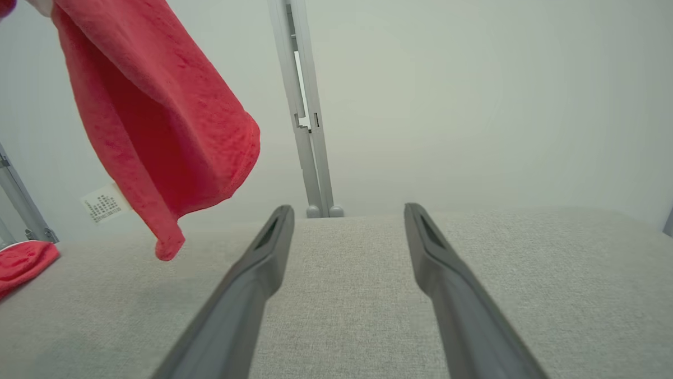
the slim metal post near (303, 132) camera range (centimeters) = 72.9
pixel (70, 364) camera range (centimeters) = 25.5
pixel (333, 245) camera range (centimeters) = 38.3
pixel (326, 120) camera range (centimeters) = 69.7
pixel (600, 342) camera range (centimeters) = 21.3
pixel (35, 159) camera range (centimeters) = 86.6
